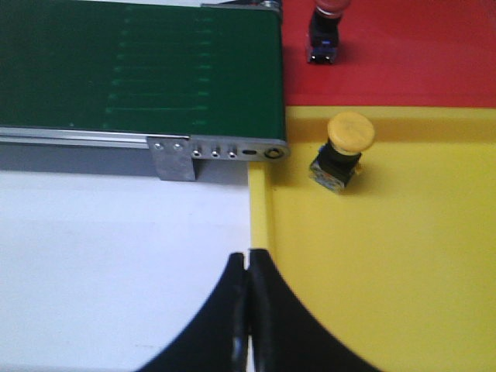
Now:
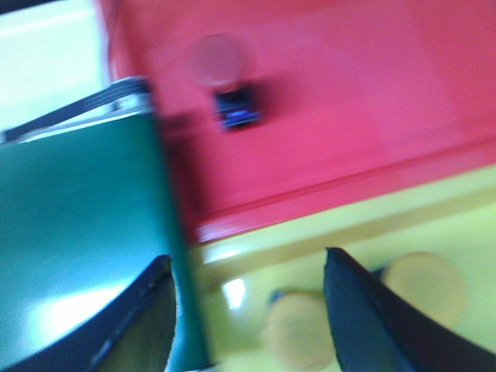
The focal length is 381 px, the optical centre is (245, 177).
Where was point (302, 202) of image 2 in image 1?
[359, 99]
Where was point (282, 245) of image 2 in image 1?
hidden
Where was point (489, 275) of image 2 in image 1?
[474, 181]
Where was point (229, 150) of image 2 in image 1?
[309, 73]
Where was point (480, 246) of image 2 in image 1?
[470, 163]
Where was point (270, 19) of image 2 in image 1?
[351, 12]
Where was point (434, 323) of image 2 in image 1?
on the gripper
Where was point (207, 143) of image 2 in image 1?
[295, 66]
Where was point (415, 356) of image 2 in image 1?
on the gripper
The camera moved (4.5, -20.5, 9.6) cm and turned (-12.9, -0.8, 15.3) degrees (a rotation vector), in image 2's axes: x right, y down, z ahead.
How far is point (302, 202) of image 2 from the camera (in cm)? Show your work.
Match in image 1: (359, 99)
Lens distortion: small
Corrected for the turn = (359, 99) rotated by (12.9, 0.8, -15.3) degrees = (336, -28)
Disparity in y = -28 - 202 = -230 px
Pixels from centre = -28 - 177 = -205 px
Depth = (focal length × move down - pixels from centre × move ahead) / disparity = (381 × (-20.5) - (-205) × 9.6) / (-230) = (-7810.5 - (-1968)) / (-230) = -5842.5 / (-230) = 25.4 cm
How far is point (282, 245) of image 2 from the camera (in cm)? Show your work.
Match in image 1: hidden, so can't triangulate
Depth ≈ 25.0 cm
